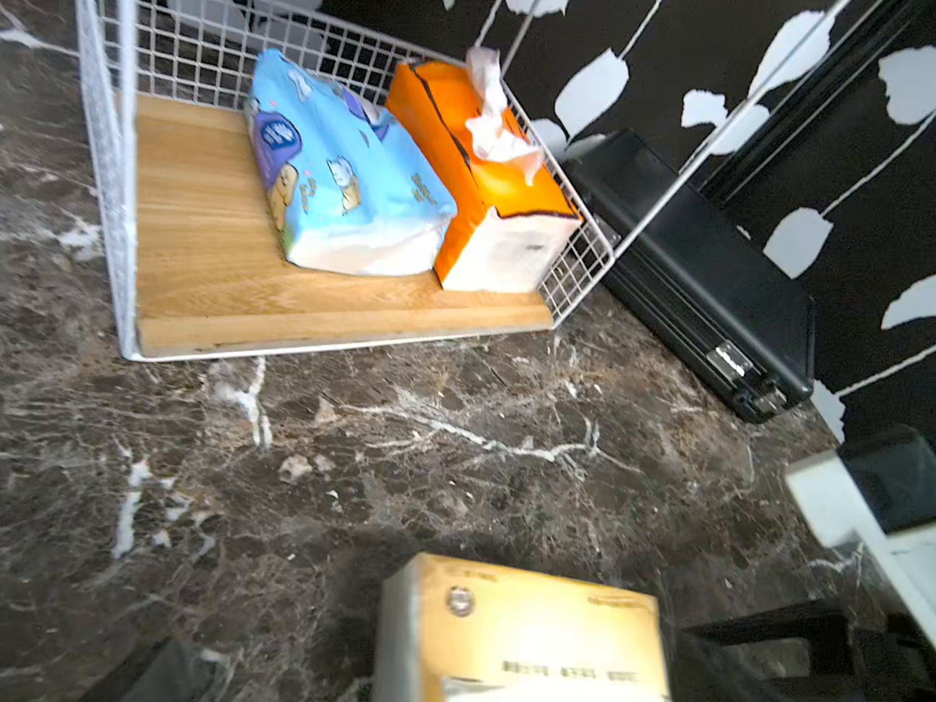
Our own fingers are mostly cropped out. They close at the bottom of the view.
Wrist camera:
Give the vertical distance between the gripper's pointing direction and the orange box at x=515, y=224 in the hand-mounted camera view. Answer: Up 3.6 cm
How far left or right, up or down, and forward or back must the fingertips move to reach the light blue pack at x=361, y=202? Answer: Left 4.4 cm; up 5.2 cm; forward 23.5 cm
Would you say the orange box at x=515, y=224 is left or right of the gripper? Answer: Right
What's the lateral misalignment of the large black case at x=731, y=314 relative to the jaws? Answer: Right 26.4 cm
